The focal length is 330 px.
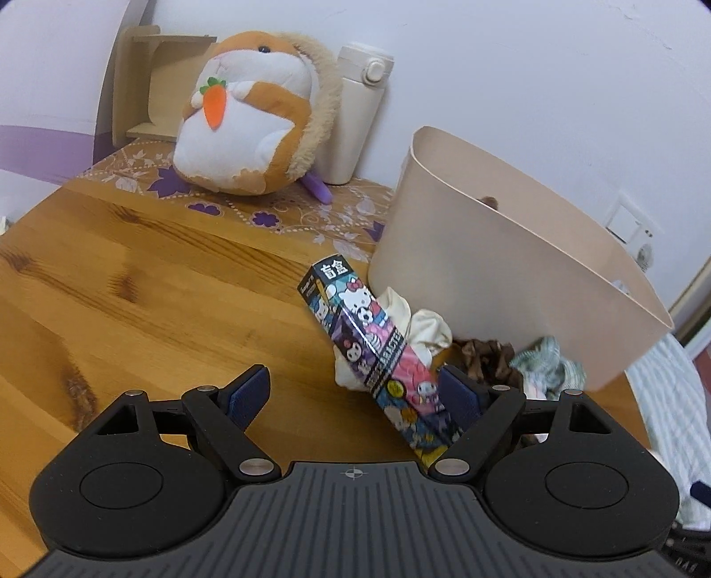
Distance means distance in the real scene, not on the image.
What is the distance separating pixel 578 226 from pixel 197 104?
447mm

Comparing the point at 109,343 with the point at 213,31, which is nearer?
the point at 109,343

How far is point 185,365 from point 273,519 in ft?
0.51

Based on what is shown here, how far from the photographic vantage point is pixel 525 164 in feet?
1.34

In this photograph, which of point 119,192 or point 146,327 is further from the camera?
point 119,192

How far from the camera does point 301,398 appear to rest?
18.8 cm

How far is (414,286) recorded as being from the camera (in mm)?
233

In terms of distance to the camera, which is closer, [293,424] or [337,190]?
[293,424]

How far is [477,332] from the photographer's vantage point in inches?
9.36

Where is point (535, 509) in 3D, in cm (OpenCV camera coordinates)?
(3.2, 3.9, 4.3)

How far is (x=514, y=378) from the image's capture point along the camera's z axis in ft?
0.59

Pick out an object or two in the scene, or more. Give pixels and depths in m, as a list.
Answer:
- brown scrunchie (485, 356): 0.203 m
- white flask (356, 111): 0.339 m
- beige plastic bin (502, 267): 0.196 m
- cartoon-printed box (378, 356): 0.169 m
- hamster plush (253, 116): 0.244 m
- cream scrunchie (422, 329): 0.199 m

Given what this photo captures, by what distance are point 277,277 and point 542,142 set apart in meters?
0.41

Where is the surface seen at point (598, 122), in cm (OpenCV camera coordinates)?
(36.0, -24.8, 34.2)

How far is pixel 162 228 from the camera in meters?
0.25

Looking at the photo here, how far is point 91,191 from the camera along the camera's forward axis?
25.3cm

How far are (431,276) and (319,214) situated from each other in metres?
0.17

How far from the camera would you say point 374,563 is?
37mm
